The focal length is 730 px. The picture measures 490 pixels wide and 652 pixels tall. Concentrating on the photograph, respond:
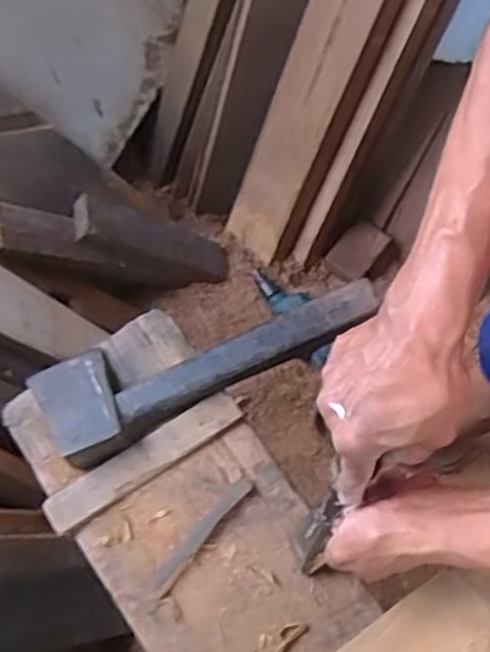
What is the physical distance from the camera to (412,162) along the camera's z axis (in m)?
1.370

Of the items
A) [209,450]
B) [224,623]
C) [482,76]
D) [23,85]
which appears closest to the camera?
[482,76]

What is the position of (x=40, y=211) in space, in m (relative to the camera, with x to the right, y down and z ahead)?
(-0.299, -0.166, 1.177)

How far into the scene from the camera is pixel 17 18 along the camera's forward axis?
3.928ft

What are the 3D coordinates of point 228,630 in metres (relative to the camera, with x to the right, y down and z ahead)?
(-0.014, 0.267, 0.621)

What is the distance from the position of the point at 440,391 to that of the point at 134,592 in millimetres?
366

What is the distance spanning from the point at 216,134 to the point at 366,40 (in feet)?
1.177

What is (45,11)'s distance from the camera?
1218 millimetres

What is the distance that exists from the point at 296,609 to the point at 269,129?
88.7 centimetres

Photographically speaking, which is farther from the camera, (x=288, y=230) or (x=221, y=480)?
(x=288, y=230)

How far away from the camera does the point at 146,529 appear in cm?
66.4

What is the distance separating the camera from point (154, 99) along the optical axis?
1.409 m

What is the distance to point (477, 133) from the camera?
40.5cm

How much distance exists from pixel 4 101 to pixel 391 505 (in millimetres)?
847

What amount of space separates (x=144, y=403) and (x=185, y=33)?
0.885 meters

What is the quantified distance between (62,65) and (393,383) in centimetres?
103.4

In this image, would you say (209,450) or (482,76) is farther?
(209,450)

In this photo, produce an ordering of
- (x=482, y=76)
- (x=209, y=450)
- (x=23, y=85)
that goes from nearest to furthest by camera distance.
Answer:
(x=482, y=76), (x=209, y=450), (x=23, y=85)

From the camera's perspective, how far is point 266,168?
1.331 metres

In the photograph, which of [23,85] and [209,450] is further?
[23,85]

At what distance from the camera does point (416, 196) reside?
140.0 cm

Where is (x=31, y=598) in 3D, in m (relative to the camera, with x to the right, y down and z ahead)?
(-0.272, 0.355, 0.958)

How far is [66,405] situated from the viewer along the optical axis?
2.300 feet
